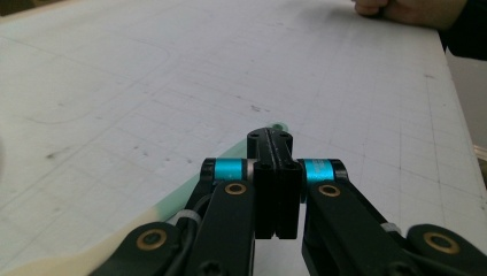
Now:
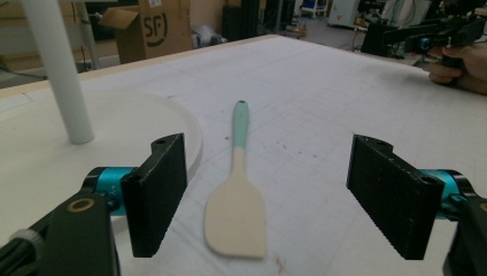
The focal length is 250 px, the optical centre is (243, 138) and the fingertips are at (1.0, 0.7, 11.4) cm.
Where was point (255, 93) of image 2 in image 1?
[123, 64]
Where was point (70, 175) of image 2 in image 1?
out of view
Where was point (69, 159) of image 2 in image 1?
out of view
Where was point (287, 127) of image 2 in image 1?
[158, 115]
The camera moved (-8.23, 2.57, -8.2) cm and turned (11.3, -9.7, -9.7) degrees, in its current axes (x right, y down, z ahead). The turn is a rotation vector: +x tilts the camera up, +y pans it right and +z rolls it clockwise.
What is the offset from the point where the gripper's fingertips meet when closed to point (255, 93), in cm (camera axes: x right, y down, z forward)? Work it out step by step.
Match in image 1: (123, 64)
Lens distortion: small
Without the rotation = (123, 64) rotated by (-11.3, 9.7, 9.7) degrees = (184, 104)
Shift in x = 184 - 255 = -71 px
Pixels from centre = 184 - 243 = -59 px
Depth = (focal length × move right - pixels from centre × move ahead) / shift = (250 × (-8.23) - (-59) × (-8.2)) / (-71) = (-2057.5 - 483.8) / (-71) = -2541.3 / (-71) = 35.8 cm
Right of the camera = (x - centre x) × depth / focal length = (255 - 243) × 35.8 / 250 = 1.7 cm
Down from the camera = (y - centre y) × depth / focal length = (93 - 138) × 35.8 / 250 = -6.4 cm
From the fingertips = (right, down, depth) - fingertips = (1.7, -6.4, 35.8) - (1.0, 0.7, 11.4) = (0.7, -7.1, 24.4) cm
Between the fingers? no
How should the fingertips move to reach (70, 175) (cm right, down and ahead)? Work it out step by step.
Match in image 1: out of view, so can't triangulate
Depth ≈ 18.2 cm
Right of the camera = (x - centre x) × depth / focal length = (70 - 243) × 18.2 / 250 = -12.6 cm
Down from the camera = (y - centre y) × depth / focal length = (175 - 138) × 18.2 / 250 = 2.7 cm
From the fingertips = (right, down, depth) - fingertips = (-12.6, 2.7, 18.2) - (1.0, 0.7, 11.4) = (-13.6, 2.0, 6.8) cm
Between the fingers? no
